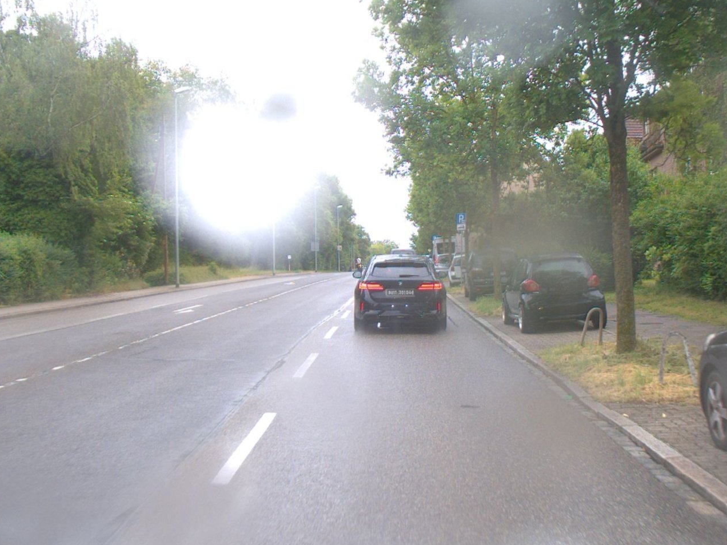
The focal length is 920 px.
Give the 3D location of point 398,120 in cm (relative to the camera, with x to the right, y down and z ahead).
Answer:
(93, -384, 2439)

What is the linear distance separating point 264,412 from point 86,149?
36608 mm

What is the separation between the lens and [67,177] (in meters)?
38.8

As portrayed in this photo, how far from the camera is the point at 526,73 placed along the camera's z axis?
37.9ft

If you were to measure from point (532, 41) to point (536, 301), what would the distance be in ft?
24.5

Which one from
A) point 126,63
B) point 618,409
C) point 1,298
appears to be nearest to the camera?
point 618,409

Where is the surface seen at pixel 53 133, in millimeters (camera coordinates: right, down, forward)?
(-12416, -5302, 37488)

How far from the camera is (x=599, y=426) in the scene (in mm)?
8342

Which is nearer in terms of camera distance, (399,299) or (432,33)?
(432,33)

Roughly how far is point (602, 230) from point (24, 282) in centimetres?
2046

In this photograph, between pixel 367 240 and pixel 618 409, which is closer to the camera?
pixel 618 409

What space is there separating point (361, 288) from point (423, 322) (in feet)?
4.43

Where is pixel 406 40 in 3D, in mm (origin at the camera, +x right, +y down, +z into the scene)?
(650, -3393, 14060)

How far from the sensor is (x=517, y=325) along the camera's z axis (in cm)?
1990

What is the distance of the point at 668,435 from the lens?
302 inches

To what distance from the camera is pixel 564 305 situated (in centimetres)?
1757

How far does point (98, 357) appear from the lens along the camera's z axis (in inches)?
560

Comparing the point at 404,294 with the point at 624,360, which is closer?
the point at 624,360

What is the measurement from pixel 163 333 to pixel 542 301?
755 centimetres

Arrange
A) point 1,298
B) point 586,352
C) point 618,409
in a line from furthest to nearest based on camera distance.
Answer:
point 1,298, point 586,352, point 618,409

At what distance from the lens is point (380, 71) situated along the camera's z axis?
2471cm

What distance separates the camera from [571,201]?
30.4 m

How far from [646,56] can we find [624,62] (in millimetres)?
273
